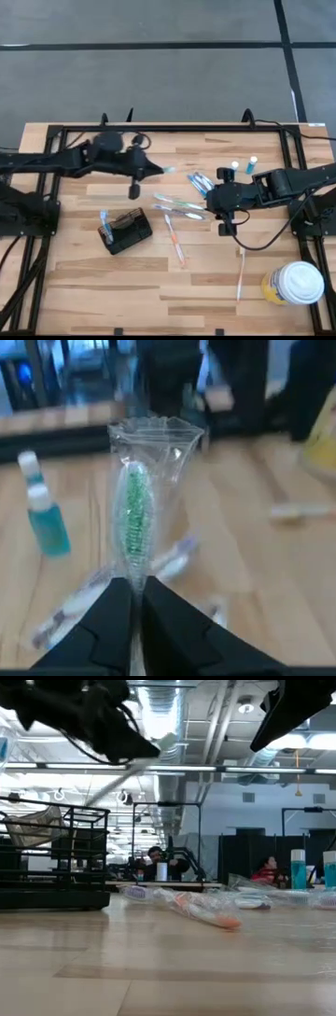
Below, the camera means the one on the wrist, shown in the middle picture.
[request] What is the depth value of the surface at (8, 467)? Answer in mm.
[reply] 567 mm
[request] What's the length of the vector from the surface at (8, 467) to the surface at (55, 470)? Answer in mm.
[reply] 85 mm
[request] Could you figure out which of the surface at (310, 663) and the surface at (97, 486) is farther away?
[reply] The surface at (97, 486)
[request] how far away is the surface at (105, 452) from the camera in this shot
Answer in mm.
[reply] 595 mm
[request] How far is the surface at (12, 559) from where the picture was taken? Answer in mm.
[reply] 413 mm
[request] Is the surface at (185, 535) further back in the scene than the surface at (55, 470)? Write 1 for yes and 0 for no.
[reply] 0
